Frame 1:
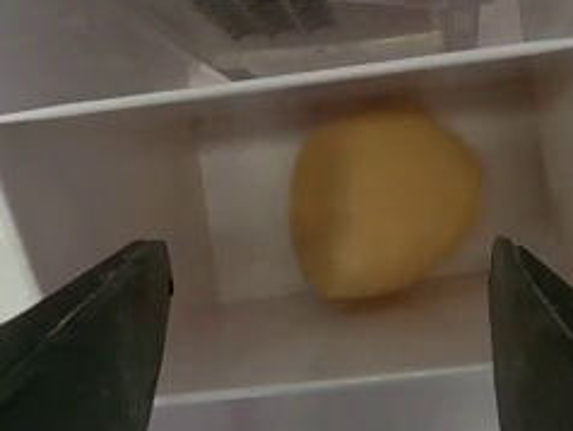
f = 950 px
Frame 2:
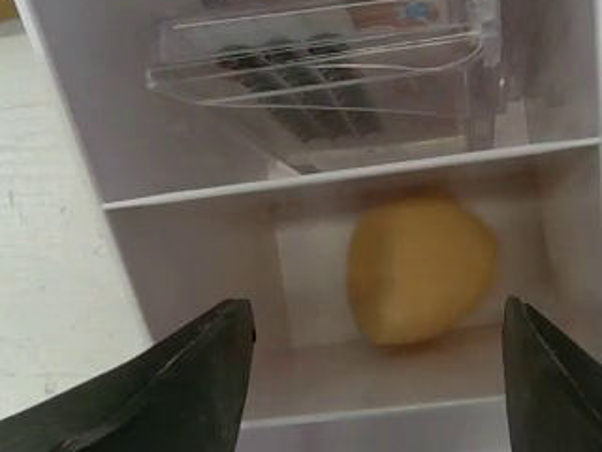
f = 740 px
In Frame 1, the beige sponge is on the right.
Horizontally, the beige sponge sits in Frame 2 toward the right.
